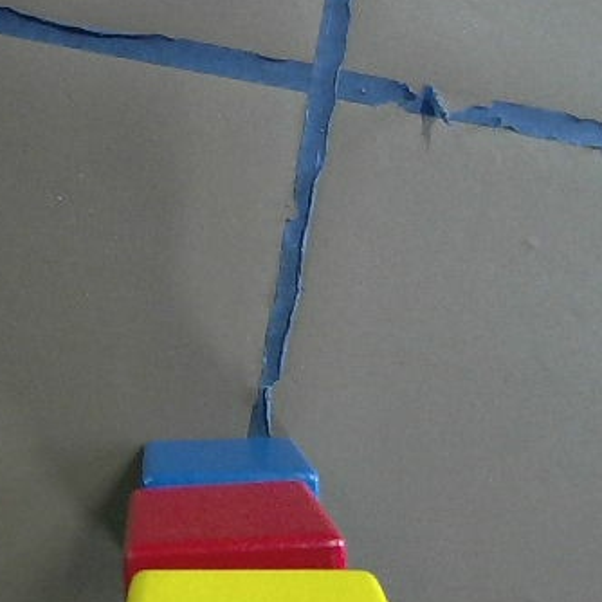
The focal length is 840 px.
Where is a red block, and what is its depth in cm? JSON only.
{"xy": [233, 527], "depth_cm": 19.8}
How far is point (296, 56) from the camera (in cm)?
28.0
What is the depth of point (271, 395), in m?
0.284
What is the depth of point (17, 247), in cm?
27.6
